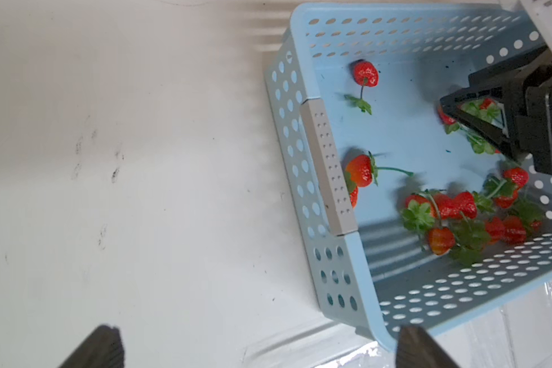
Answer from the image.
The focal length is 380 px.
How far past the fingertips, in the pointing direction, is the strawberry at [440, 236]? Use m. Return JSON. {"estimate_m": 0.192}
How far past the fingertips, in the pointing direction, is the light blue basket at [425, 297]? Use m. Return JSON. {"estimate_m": 0.130}
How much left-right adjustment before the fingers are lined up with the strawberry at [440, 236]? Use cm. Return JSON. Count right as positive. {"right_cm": 15.7}
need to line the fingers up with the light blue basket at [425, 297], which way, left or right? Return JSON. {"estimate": "right"}
